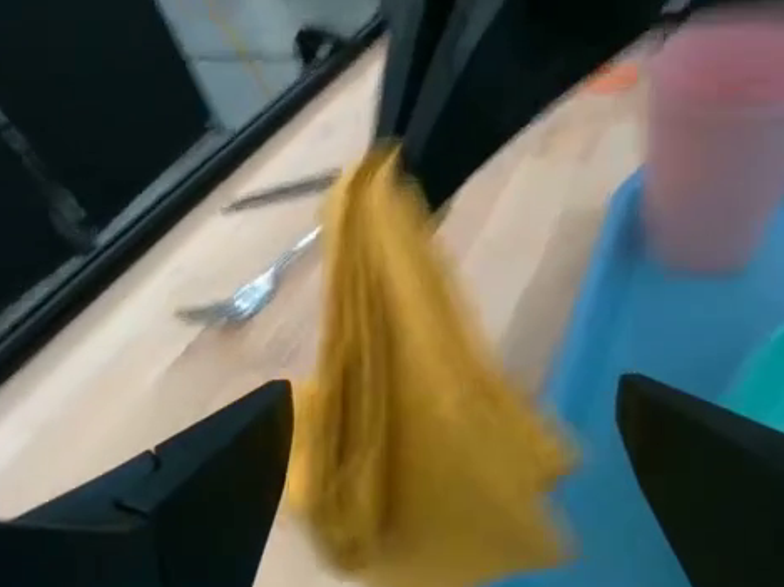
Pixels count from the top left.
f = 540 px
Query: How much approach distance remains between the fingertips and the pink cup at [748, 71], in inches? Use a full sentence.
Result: In the pointing direction, the distance still to close between the jaws and the pink cup at [748, 71] is 7.5 in.
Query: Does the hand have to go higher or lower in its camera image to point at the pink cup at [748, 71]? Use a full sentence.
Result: In the gripper's camera frame, the direction toward the pink cup at [748, 71] is up.
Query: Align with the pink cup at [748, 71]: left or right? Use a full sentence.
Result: To reach the pink cup at [748, 71], the hand has to go right.
